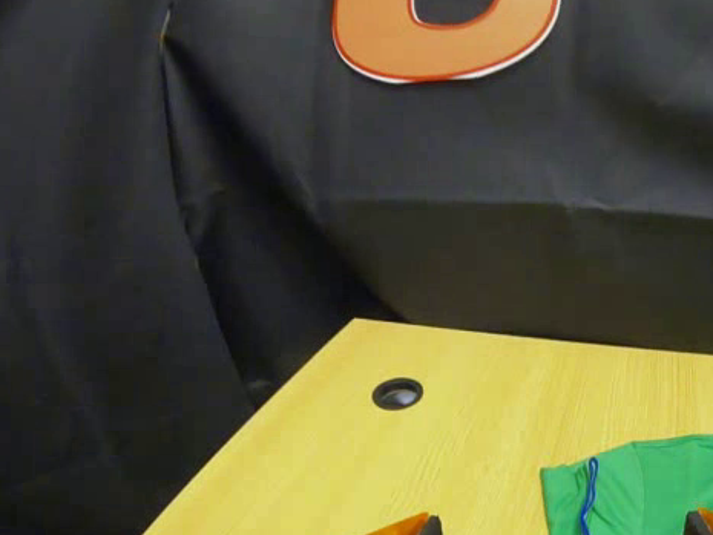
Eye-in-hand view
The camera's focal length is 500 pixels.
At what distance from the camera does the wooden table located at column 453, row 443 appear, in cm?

Around 38.1 centimetres.

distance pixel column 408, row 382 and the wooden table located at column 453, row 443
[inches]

Around 4.2 inches.

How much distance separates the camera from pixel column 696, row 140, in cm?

I'd say 34.9 centimetres.

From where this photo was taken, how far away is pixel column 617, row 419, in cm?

35.6 centimetres from the camera.

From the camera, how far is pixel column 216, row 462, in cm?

It's roughly 41.6 centimetres from the lens.

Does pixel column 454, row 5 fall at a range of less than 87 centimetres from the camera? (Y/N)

Y.

